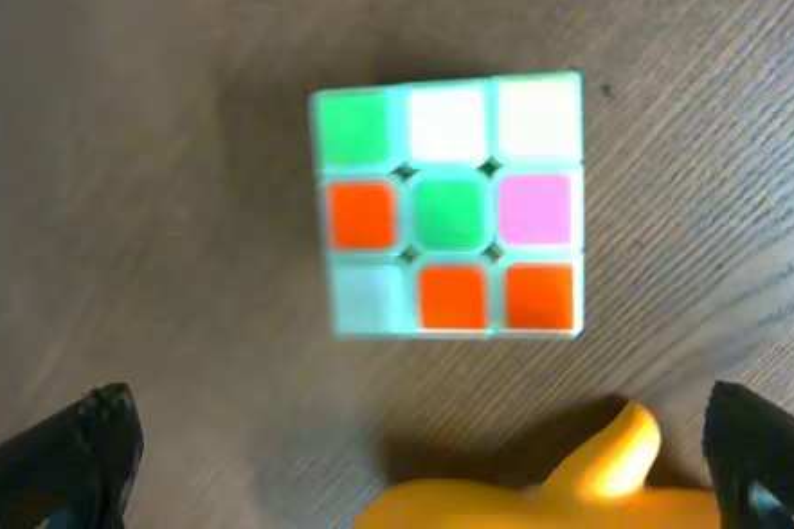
Which way should you move, and how far in each direction, so you point directly at the colour cube? Answer in a sentence.
To aim the arm at the colour cube, jog it 0.9 centimeters to the right and 2.6 centimeters up.

In the direction the fingers point, how far is the colour cube ahead of the jaws? Answer in a sentence.
Along where the gripper points, the separation between its tips and the colour cube is 4.3 centimeters.

